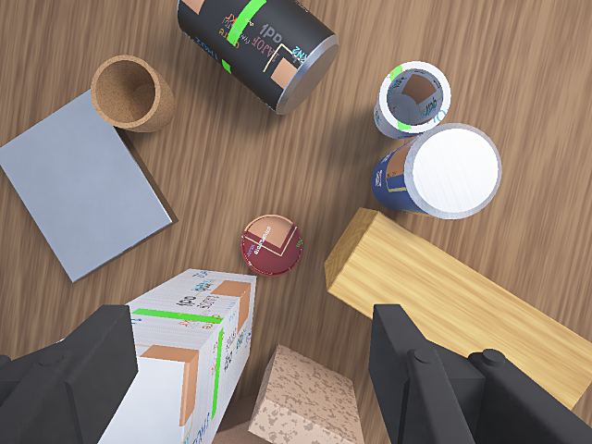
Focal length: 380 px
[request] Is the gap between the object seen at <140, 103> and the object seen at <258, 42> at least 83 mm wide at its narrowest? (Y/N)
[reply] N
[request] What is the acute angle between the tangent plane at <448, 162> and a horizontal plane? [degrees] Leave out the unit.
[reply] 0
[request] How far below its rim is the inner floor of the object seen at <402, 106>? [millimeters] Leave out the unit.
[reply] 67
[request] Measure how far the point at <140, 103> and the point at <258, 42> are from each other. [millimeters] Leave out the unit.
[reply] 139
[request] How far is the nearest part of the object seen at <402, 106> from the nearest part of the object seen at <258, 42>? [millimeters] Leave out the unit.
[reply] 46
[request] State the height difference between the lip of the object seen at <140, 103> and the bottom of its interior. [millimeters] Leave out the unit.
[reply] 45
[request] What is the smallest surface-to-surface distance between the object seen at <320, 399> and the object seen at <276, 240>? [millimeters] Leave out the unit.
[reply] 64
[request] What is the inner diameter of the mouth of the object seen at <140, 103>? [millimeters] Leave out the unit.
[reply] 49
